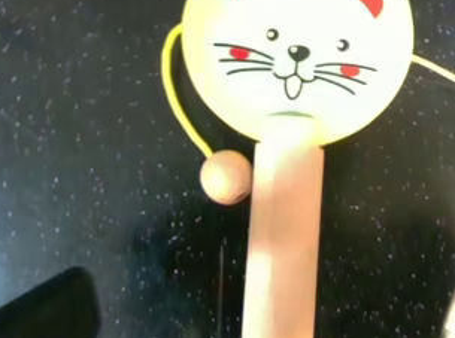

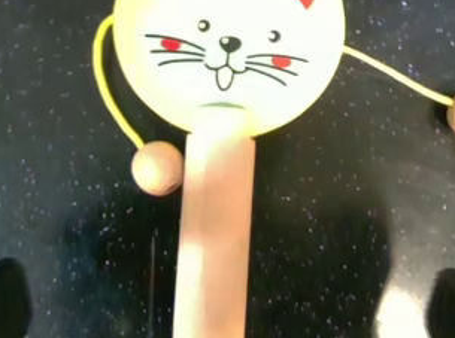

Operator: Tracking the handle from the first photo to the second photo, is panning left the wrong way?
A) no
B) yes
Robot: A)
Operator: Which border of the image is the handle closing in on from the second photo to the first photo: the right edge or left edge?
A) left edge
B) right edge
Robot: B)
